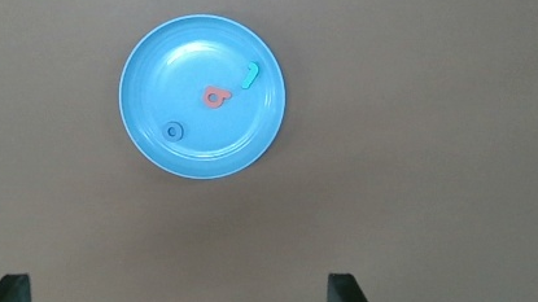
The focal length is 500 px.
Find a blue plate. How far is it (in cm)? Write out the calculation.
Location: (201, 83)
Edge pixels: (119, 97), (284, 97)
Apparent span = 284 - 119 = 165 px
Actual span ≈ 19.7 cm
Depth = focal length * actual span / apparent span = 500 * 19.7 / 165 = 59.7 cm
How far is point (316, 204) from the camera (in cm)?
63.6
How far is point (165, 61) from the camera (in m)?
0.61
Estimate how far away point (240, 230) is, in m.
0.64
